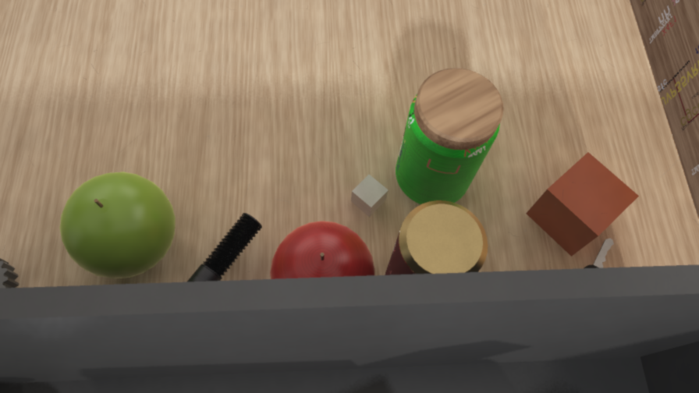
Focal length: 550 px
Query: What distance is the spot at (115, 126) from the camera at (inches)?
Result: 19.7 inches.
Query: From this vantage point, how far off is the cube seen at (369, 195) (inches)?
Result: 18.0 inches.
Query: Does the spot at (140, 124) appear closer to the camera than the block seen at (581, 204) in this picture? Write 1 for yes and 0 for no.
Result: 0
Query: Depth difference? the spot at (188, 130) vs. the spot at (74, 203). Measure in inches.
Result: 4.2 inches.
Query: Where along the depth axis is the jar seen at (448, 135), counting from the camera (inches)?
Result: 14.7 inches.
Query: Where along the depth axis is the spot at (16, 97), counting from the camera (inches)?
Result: 20.0 inches.
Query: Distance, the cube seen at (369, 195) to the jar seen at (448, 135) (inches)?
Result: 4.2 inches.
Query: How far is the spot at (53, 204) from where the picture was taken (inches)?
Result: 18.4 inches.
